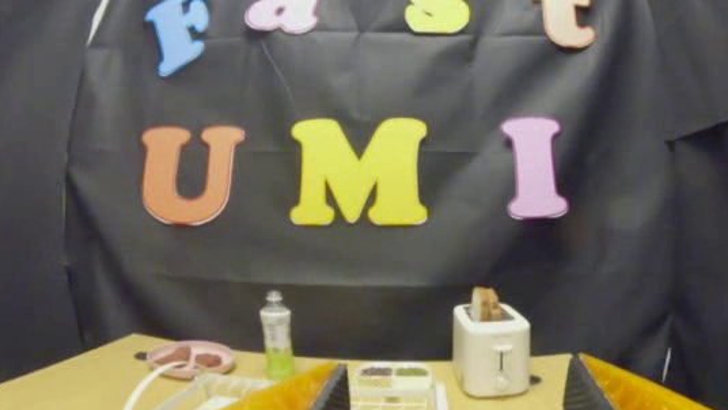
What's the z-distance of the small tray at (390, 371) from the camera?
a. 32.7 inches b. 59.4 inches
a
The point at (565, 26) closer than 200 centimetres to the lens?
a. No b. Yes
b
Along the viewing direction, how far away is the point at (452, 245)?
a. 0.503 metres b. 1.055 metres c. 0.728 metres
b
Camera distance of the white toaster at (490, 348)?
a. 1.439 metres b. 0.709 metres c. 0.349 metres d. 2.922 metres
b
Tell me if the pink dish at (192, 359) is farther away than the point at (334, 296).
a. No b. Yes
a
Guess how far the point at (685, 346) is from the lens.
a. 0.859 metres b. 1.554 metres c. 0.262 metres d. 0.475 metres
a
